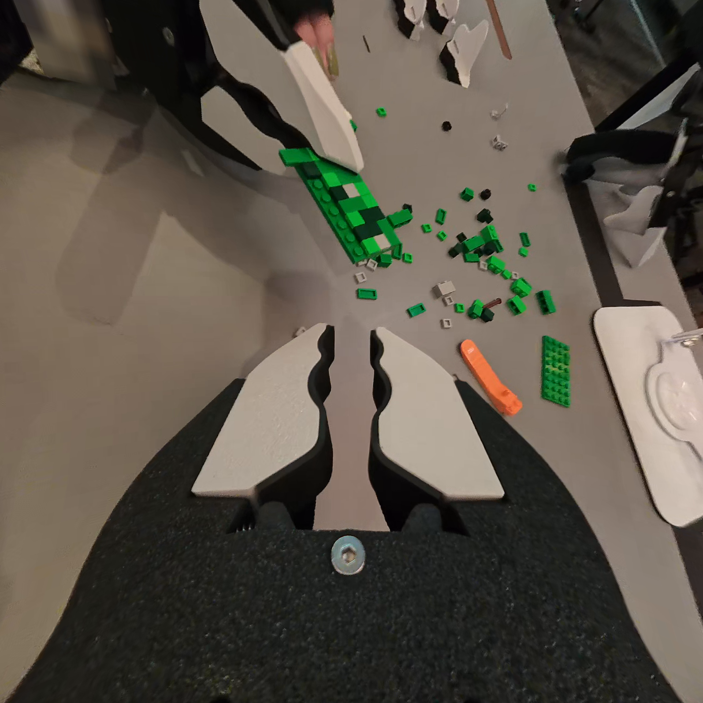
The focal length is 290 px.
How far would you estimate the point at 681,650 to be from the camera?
0.252 meters

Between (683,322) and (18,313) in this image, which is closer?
(18,313)

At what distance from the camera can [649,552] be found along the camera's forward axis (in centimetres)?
26.9

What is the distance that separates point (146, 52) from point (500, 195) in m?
0.325

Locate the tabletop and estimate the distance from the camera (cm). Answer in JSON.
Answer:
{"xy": [152, 304], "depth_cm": 18.4}

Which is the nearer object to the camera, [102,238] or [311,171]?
[311,171]

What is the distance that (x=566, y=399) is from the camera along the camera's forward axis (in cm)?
27.6

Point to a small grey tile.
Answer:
[300, 330]

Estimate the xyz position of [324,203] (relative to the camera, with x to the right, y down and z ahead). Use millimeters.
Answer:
(-14, -75, 150)

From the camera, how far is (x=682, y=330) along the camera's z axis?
0.378m

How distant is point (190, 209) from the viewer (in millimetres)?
207

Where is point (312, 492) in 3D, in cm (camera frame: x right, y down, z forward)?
(-1.0, 3.6, 7.6)

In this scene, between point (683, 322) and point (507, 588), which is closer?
point (507, 588)

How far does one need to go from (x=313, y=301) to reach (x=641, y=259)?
42.3 cm

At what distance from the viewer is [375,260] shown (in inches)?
9.76

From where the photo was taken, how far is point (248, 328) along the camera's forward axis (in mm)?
200

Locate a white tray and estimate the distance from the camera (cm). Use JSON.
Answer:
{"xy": [627, 380], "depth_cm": 31.5}

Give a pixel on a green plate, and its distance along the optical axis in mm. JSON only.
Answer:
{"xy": [556, 371], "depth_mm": 282}

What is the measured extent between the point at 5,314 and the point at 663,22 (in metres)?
5.429

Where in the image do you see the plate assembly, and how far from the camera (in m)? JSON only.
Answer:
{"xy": [350, 209], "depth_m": 0.153}

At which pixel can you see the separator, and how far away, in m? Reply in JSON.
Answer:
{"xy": [490, 378], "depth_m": 0.251}

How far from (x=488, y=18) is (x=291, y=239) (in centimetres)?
59.0

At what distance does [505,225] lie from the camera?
0.318m
